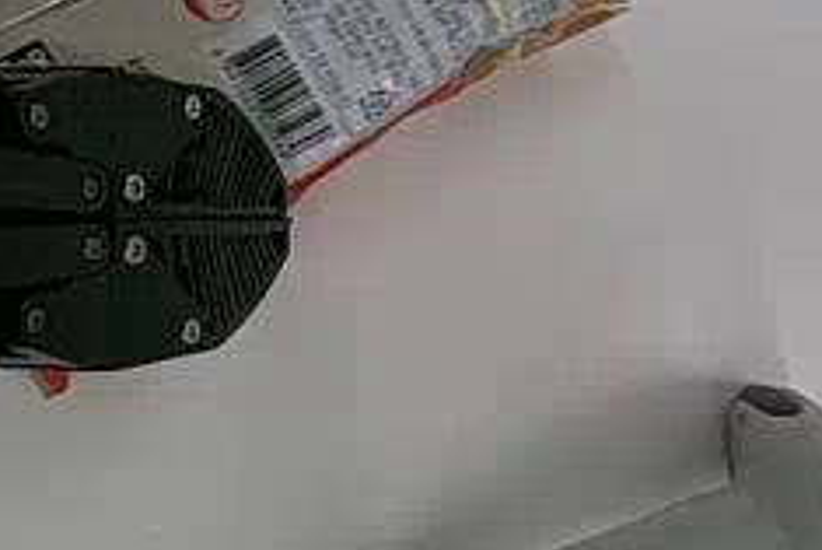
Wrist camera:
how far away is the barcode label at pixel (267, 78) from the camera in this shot 20.0 centimeters
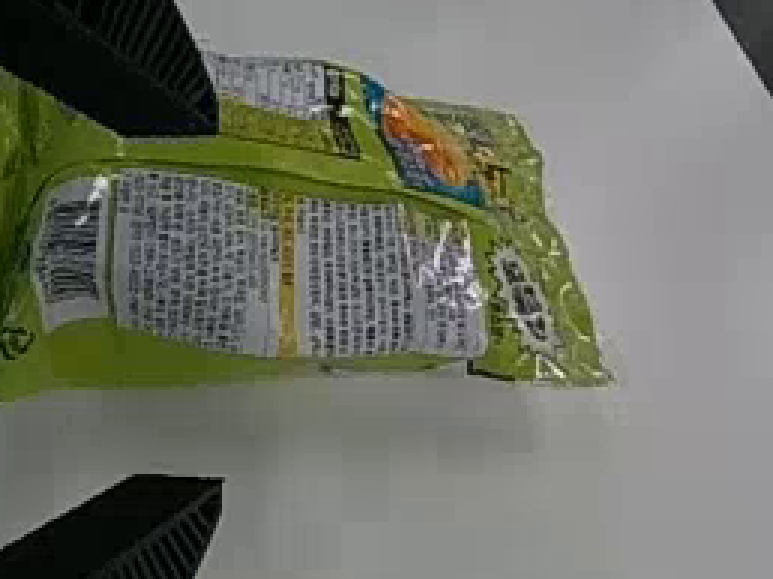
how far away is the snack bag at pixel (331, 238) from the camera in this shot 23.7 centimeters
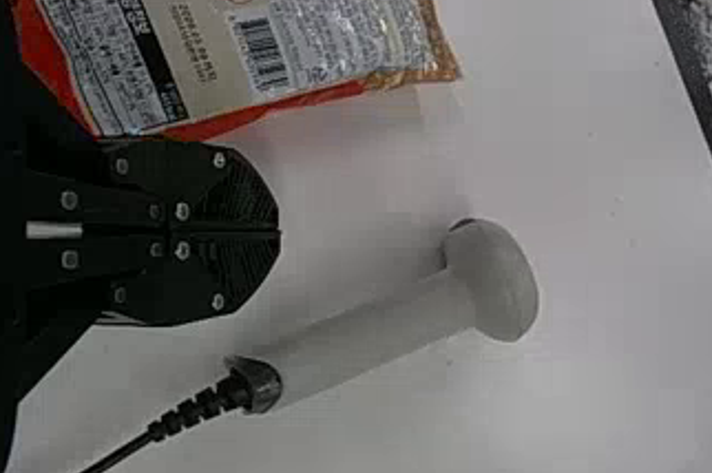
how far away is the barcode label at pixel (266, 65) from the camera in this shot 22.5 centimeters
